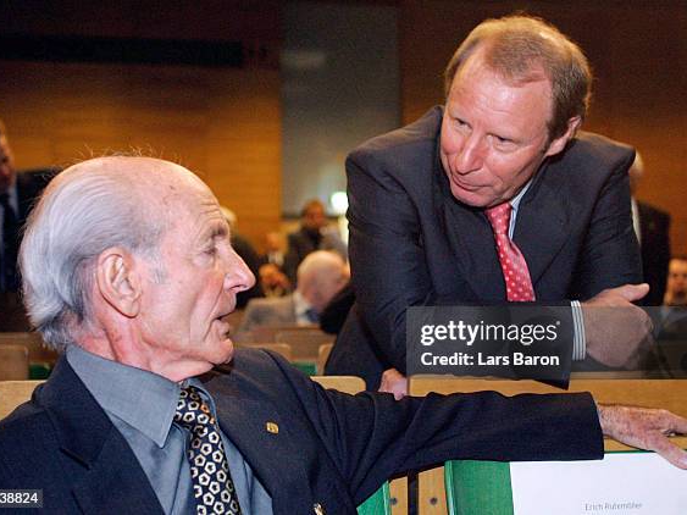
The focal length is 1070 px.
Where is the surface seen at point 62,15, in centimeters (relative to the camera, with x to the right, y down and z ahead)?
(-299, -258, 1136)

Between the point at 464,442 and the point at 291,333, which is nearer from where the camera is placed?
the point at 464,442

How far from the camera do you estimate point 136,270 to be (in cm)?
176

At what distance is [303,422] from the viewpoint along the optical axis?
6.20 feet

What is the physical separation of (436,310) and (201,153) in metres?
10.1

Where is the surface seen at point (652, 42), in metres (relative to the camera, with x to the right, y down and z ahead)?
(3.57, -2.49, 12.37)

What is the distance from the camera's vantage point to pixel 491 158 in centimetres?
218

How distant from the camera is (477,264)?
7.64ft

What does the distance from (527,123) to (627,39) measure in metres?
10.8

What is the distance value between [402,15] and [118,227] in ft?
35.0

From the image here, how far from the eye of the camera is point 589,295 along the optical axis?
7.96ft

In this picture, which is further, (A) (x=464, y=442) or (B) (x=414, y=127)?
(B) (x=414, y=127)

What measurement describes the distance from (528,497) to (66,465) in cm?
73

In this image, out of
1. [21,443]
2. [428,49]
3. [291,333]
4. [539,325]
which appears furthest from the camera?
[428,49]

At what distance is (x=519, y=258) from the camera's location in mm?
2382

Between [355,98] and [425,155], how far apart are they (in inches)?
404

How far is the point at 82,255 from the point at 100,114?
1006 cm

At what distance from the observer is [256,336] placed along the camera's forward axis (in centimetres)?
512

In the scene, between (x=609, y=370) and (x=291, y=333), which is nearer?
(x=609, y=370)

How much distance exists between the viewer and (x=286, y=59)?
1229 cm

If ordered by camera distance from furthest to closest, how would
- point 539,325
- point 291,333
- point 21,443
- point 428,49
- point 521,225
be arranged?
point 428,49, point 291,333, point 521,225, point 539,325, point 21,443

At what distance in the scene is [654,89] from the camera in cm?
1261

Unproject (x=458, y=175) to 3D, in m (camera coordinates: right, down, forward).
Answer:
(0.24, -0.17, 2.21)
